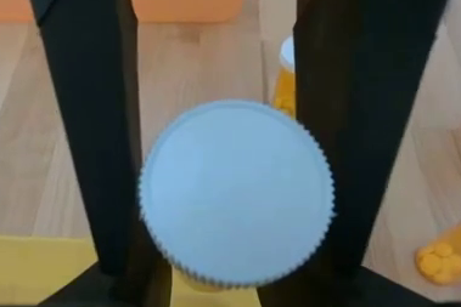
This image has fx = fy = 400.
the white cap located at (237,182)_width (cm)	2.5
